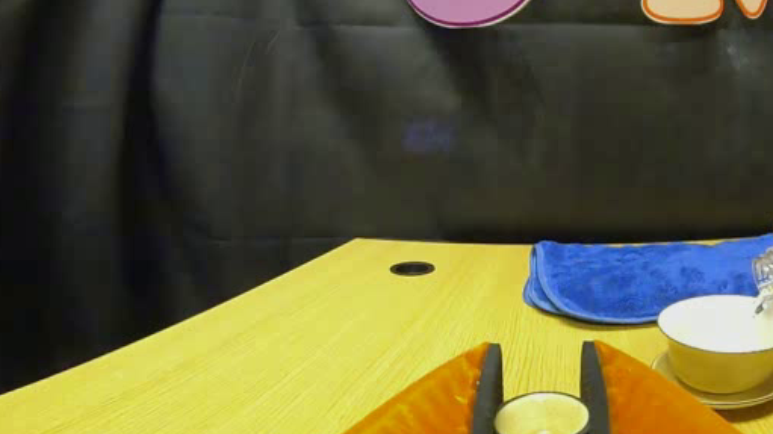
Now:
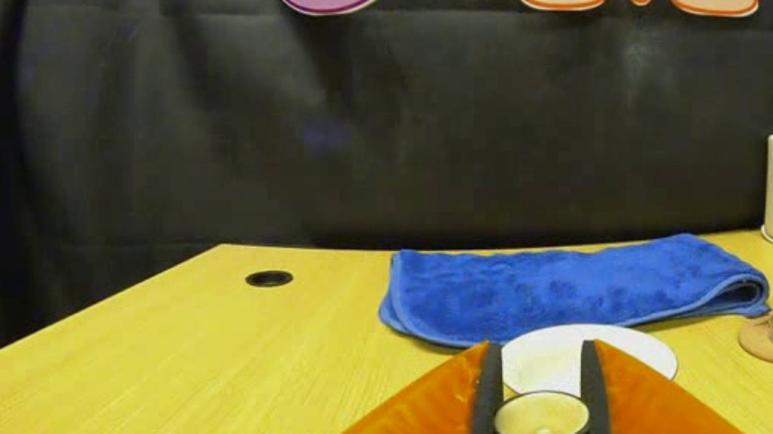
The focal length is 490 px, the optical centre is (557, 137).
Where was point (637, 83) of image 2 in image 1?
[752, 90]
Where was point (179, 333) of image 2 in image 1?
[336, 315]
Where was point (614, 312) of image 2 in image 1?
[738, 293]
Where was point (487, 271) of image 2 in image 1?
[622, 259]
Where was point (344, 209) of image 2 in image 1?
[480, 206]
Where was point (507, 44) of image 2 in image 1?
[633, 55]
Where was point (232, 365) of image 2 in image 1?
[395, 340]
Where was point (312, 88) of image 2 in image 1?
[449, 94]
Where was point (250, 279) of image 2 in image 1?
[393, 268]
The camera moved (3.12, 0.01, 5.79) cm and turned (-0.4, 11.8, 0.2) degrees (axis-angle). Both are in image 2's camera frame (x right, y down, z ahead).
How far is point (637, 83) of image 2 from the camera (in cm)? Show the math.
Match in image 1: (752, 90)
Lens distortion: too large to triangulate
Depth ≈ 62.0 cm
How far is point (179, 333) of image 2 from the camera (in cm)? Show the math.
Match in image 1: (336, 315)
Lens distortion: too large to triangulate
Depth ≈ 26.2 cm
